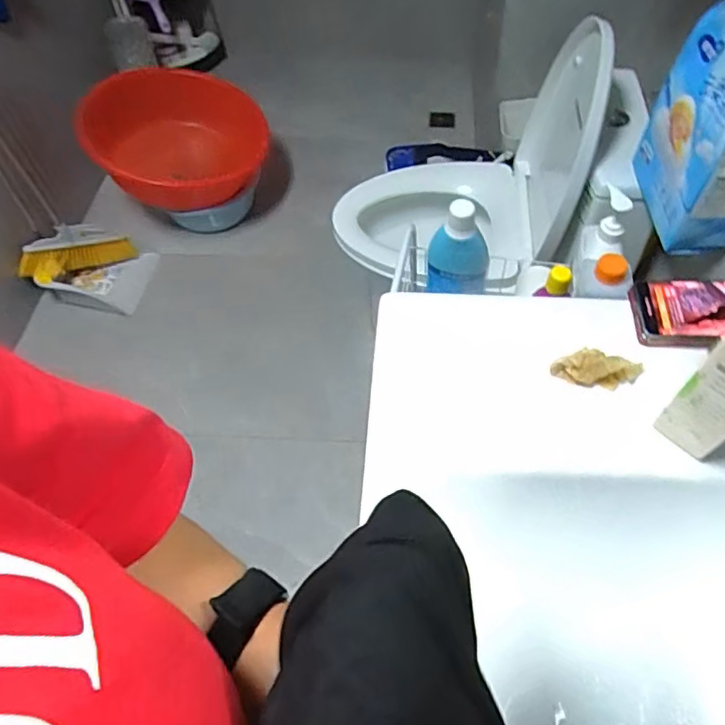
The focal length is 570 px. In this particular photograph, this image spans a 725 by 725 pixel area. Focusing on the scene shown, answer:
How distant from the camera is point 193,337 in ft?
5.362

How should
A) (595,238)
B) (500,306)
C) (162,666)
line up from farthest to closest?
1. (595,238)
2. (500,306)
3. (162,666)

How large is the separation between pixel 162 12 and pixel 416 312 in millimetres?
1976

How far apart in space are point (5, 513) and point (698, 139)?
843 millimetres

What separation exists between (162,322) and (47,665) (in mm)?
1548

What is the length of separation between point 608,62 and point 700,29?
17.8 centimetres

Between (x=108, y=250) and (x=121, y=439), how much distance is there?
160.3cm

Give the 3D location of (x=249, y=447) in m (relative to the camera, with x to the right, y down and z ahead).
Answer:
(-0.274, 0.202, 1.478)

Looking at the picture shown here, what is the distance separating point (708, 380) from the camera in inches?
17.41

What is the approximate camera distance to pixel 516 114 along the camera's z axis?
140.0cm

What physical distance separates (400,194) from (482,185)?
0.197 meters

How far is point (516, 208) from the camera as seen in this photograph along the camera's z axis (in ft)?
4.304

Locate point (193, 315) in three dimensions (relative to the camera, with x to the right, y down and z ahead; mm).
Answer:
(-471, -140, 1658)

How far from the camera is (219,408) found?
1.537 m

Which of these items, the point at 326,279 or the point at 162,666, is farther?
the point at 326,279

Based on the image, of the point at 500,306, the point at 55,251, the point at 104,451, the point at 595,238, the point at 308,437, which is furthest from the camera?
the point at 55,251

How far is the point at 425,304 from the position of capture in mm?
637

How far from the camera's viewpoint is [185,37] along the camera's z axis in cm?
213.2

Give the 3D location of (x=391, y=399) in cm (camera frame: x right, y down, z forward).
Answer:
(3.4, 3.9, 64.3)

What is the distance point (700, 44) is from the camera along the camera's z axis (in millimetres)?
718

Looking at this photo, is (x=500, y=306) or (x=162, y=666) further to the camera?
(x=500, y=306)

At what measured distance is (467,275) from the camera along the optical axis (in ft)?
2.932
